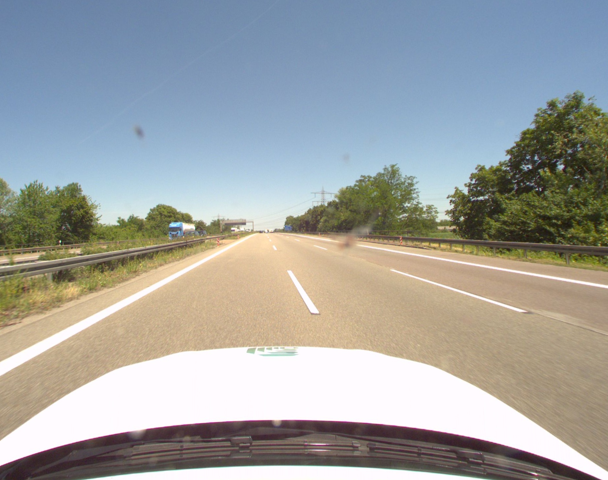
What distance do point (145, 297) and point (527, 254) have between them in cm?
1679

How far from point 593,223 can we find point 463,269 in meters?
10.9

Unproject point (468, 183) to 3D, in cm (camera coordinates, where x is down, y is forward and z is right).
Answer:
(-566, 3431, 1632)

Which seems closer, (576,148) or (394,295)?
(394,295)

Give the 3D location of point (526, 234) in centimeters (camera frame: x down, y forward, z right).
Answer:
(-39, 2125, 1340)

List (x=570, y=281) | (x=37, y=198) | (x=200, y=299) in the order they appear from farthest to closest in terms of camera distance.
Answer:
(x=37, y=198) → (x=570, y=281) → (x=200, y=299)

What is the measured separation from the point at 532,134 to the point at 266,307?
29.8 metres

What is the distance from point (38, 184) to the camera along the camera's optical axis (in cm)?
4273

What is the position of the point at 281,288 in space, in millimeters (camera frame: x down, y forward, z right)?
(1207, 8180, -626)

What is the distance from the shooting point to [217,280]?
9533 millimetres

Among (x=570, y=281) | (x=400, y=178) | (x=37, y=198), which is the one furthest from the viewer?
(x=400, y=178)

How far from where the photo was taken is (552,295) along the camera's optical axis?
302 inches

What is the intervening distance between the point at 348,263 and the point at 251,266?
4.14 m

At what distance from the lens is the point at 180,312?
226 inches

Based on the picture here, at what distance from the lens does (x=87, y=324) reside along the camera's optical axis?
16.4ft

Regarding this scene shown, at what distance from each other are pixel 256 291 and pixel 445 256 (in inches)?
486

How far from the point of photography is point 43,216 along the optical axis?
42.1 metres

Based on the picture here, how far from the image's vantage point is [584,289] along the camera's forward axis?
848cm

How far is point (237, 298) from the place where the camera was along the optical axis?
6925 mm

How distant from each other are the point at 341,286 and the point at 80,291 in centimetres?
654

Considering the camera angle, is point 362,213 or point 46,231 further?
point 362,213

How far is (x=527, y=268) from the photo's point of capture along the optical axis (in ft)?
41.1

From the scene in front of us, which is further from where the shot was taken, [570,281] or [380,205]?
[380,205]
